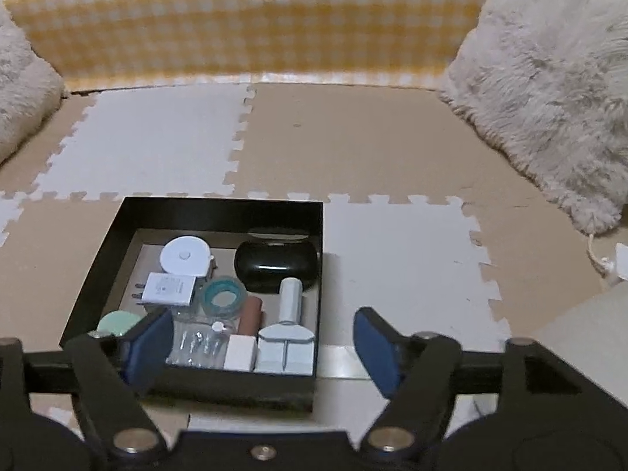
<question>Is the white charger plug closest to the left or right edge of the photo?
A) right B) left</question>
<answer>B</answer>
<question>Suppose the white charger plug leans over sideways onto the white handle. Which side of the white charger plug should be propped, left or right, camera's view?
A) left B) right</question>
<answer>B</answer>
<question>Assuming grippers parked at each side edge of the image and the closer one picks things up, will the right gripper pick up the white round disc?
A) yes B) no</question>
<answer>B</answer>
<question>To shove the white round disc toward the middle of the image, which side of it do you press on, left or right?
A) left B) right</question>
<answer>A</answer>
